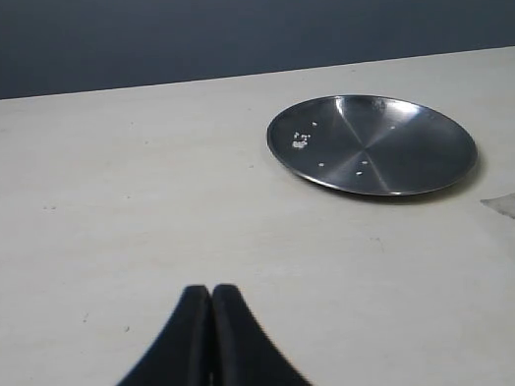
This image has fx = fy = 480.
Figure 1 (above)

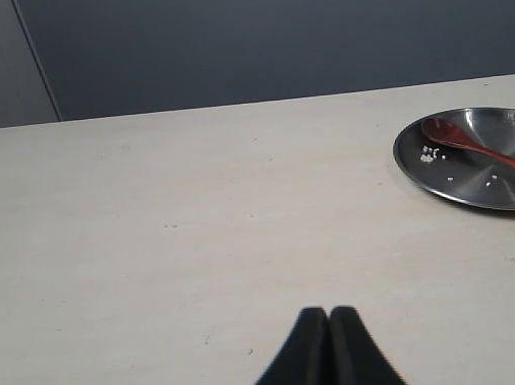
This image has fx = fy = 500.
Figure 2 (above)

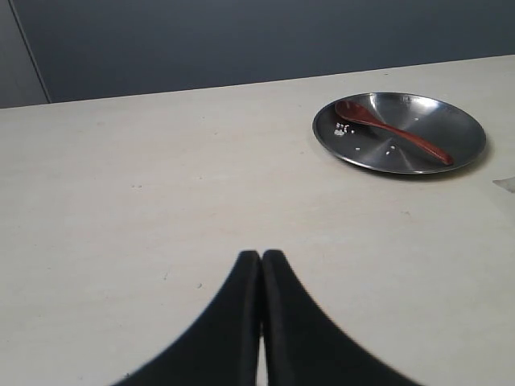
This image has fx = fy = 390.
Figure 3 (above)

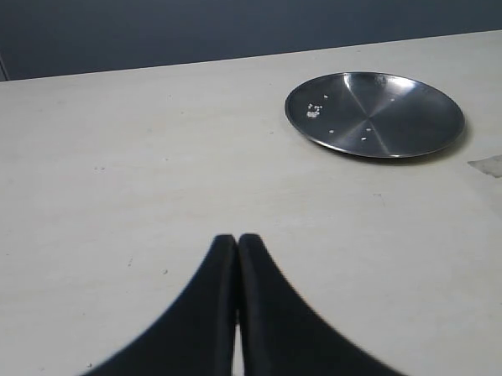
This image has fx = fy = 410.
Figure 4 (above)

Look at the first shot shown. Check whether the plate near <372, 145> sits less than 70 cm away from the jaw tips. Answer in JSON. {"estimate": true}
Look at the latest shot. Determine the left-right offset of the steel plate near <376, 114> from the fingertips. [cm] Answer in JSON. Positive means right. {"right_cm": 17.2}
